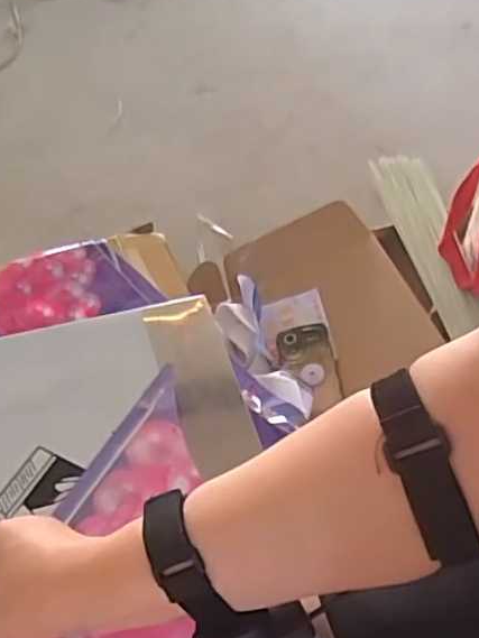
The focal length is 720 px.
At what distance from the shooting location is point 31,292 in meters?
1.019

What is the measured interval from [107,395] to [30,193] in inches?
32.71

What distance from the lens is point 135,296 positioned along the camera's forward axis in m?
1.038

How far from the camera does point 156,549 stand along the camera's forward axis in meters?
0.361

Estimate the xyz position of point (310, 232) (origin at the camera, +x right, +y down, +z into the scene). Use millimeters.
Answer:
(113, -140, 1197)

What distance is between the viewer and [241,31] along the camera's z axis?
1702mm

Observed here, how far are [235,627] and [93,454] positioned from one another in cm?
20.0

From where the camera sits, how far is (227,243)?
1264mm

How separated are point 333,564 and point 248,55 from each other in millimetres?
1489

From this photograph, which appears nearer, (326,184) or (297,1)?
(326,184)

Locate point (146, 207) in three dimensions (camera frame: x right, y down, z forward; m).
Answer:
(-0.172, -0.201, 1.323)

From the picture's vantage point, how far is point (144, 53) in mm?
1611

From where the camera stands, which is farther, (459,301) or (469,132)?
(469,132)

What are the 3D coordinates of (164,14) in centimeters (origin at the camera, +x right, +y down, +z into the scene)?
(-17.9, -70.7, 171.2)

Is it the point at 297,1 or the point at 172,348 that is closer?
the point at 172,348

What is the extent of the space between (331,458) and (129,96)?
1.315 m

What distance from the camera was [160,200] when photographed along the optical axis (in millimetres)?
1335

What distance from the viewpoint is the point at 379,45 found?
169.6 cm

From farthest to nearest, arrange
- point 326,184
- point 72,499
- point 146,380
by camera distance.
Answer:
point 326,184
point 146,380
point 72,499

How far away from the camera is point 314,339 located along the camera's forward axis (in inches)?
43.86

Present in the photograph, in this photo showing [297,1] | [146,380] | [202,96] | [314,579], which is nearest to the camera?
[314,579]

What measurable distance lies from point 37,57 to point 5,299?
2.492ft

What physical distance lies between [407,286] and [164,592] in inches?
35.85
